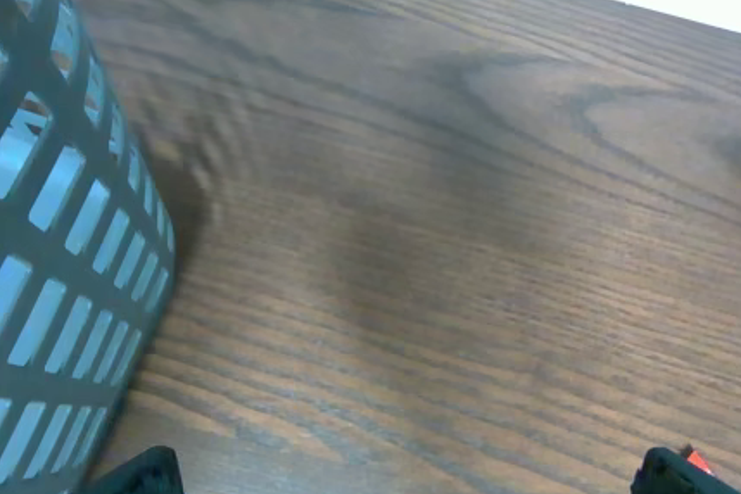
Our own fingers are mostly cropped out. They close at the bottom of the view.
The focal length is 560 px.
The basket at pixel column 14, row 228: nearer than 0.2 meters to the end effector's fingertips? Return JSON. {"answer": true}
